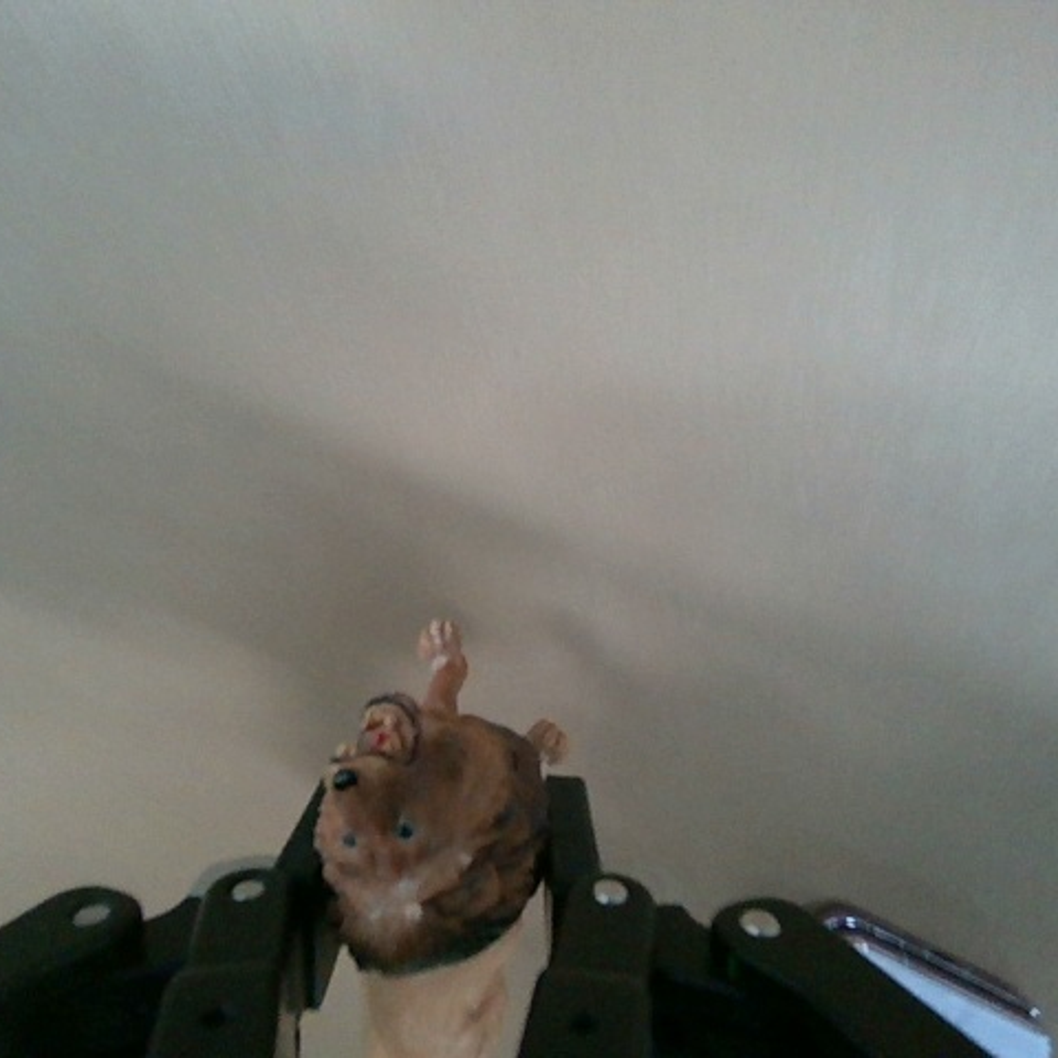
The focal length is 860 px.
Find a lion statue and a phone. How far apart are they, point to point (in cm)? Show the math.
Lion statue: at (428, 838), depth ≈ 11.7 cm
Phone: at (940, 970), depth ≈ 23.3 cm
Gap across the image ≈ 15.2 cm
Depth gap = 23.3 - 11.7 = 11.6 cm
Total distance = √(gap across the image² + depth gap²) = √(15.2² + 11.6²) = 19.1 cm
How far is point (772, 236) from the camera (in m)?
0.18
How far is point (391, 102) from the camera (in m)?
0.18
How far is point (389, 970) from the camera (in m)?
0.12
